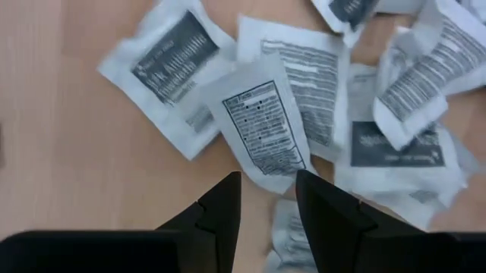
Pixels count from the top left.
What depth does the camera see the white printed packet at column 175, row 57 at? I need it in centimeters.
It's about 9.8cm away.
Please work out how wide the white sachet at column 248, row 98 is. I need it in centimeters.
Around 3.2cm, I'd say.
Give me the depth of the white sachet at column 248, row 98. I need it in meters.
0.100m.
